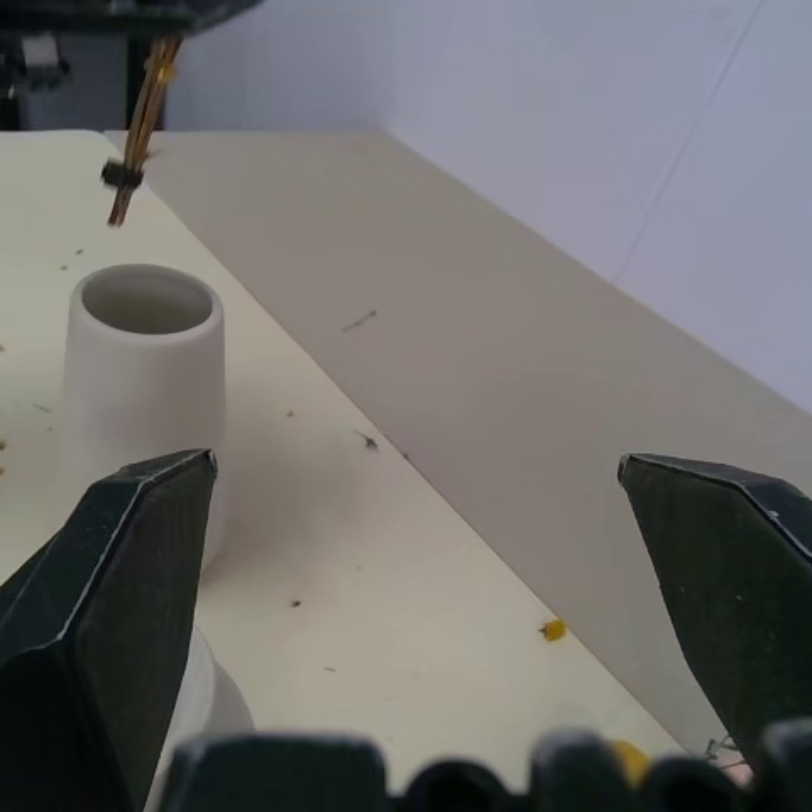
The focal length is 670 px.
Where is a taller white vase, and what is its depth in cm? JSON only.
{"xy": [142, 388], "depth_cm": 24.9}
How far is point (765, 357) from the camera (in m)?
0.59
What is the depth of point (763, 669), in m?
0.07
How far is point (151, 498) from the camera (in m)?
0.08
